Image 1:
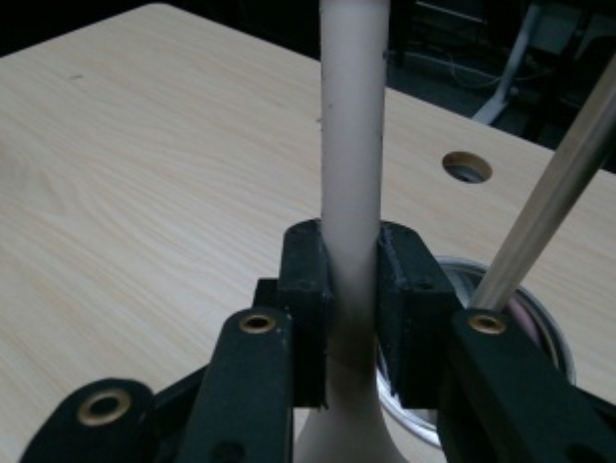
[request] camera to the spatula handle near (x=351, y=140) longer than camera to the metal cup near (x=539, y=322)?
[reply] No.
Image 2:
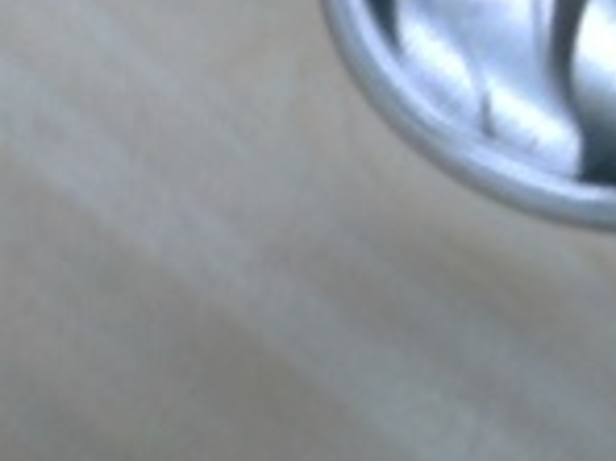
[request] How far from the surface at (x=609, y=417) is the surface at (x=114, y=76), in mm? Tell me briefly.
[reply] Around 144 millimetres.
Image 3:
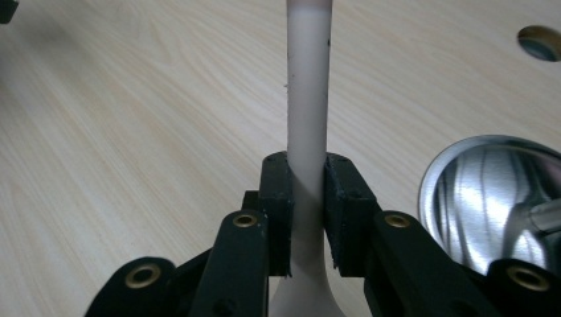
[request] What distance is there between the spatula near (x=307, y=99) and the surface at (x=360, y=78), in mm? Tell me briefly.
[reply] Approximately 210 millimetres.
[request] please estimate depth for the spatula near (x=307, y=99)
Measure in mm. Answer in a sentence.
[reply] The depth is 84 millimetres.
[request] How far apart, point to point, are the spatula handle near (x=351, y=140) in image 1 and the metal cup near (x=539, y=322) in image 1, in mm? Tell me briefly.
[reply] 281 millimetres
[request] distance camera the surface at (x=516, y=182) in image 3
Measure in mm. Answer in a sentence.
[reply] I'd estimate 218 millimetres.
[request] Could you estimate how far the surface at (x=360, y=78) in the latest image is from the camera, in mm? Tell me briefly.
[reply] Somewhere near 274 millimetres.
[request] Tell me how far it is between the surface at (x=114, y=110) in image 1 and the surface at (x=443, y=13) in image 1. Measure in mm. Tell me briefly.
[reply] About 1861 millimetres.
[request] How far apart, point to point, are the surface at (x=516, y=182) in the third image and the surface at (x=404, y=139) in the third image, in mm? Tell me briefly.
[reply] 87 millimetres or so.
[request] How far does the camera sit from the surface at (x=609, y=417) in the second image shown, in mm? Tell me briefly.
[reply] Somewhere near 222 millimetres.
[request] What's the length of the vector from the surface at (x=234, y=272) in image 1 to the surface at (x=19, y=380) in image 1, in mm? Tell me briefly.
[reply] Best guess: 153 millimetres.
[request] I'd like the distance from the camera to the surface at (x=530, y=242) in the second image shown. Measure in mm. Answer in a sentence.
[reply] It's 236 millimetres away.
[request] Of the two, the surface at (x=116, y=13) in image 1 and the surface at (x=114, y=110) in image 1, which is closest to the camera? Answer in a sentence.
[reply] The surface at (x=114, y=110) in image 1 is closest.
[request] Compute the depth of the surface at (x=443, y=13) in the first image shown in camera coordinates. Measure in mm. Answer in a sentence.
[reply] Its depth is about 1915 millimetres.
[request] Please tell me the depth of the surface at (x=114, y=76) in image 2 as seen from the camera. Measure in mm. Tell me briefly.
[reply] Looks like 231 millimetres.
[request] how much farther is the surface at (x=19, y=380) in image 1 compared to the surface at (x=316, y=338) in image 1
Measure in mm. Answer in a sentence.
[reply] It's 195 millimetres farther away.
